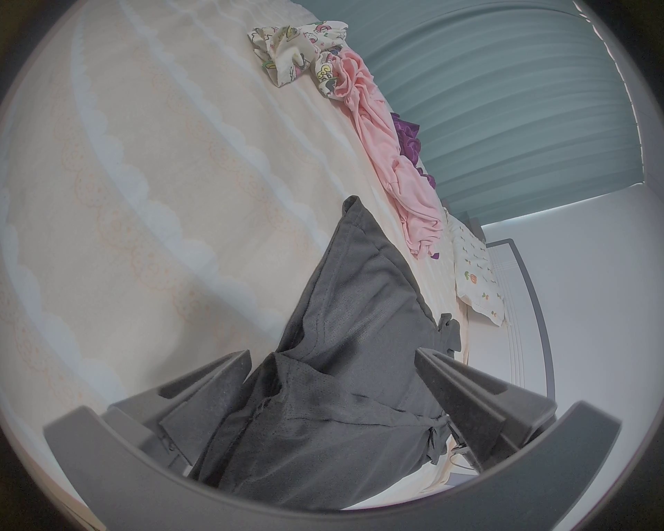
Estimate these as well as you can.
How far is the spot at (393,284) from where the picture was taken? Give it in cm. Leave out the unit. Answer: 21.4
I want to know how far the spot at (442,173) is from the camera. Give it in cm. Leave out the unit. Answer: 120.4
Tell me the distance from the viewpoint to the spot at (478,342). Give it in cm. Leave out the unit. Answer: 72.0
If I'm looking through this camera, how far away is the spot at (202,165)? Give it in cm. Leave out the unit. Answer: 8.6
What is the depth value of the spot at (372,277)? Give it in cm. Leave out the unit. Answer: 18.5
